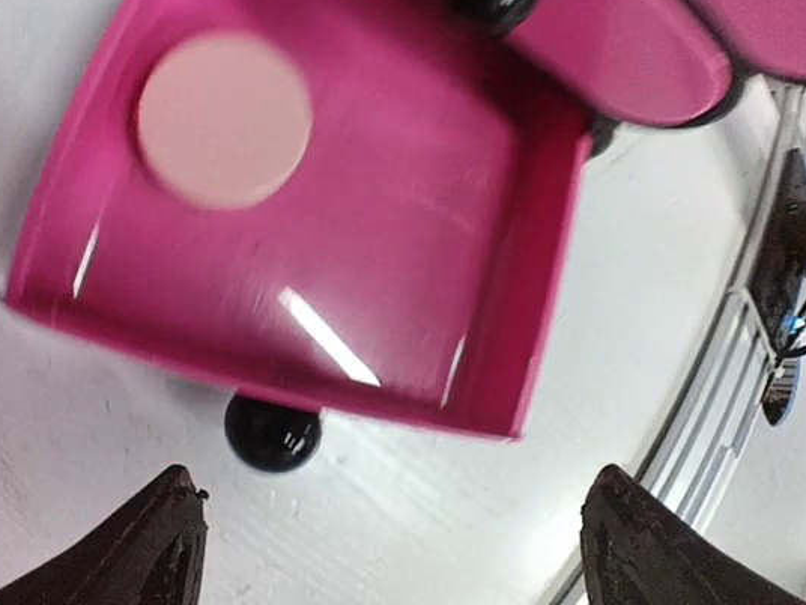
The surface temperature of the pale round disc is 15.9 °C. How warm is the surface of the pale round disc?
The disc's surface is at 15.9 °C.

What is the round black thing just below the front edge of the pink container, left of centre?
A black knob

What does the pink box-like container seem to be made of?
Shiny plastic

Looking at the image, is the black knob at column 272, row 429 situated on the gripper's left or right? Use a full sentence.
In the photo, the black knob at column 272, row 429 is found to the left of the gripper.

For this image, determine the depth of the black knob at column 272, row 429. Use a full sentence.
The z-distance from the camera to the black knob at column 272, row 429 is 137 millimeters.

Please estimate the fingertips' distance from the drawer at column 352, row 229. Use a full sentence.
The drawer at column 352, row 229 lies roughly 109 millimeters from the fingertips.

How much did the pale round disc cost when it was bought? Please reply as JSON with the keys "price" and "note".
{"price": null, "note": "The photo doesn't show what the disc cost, so I can't tell."}

